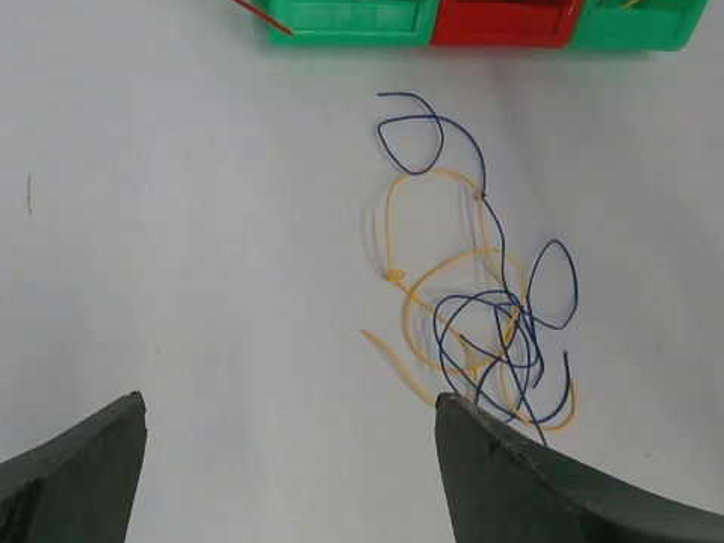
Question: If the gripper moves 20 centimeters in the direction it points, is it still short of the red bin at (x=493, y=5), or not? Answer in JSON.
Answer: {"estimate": true}

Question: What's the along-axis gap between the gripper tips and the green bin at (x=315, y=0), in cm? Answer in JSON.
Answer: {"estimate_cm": 33.2}

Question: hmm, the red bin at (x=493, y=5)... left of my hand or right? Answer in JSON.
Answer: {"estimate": "right"}

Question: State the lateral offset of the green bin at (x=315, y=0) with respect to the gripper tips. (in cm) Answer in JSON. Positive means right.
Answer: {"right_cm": 1.6}

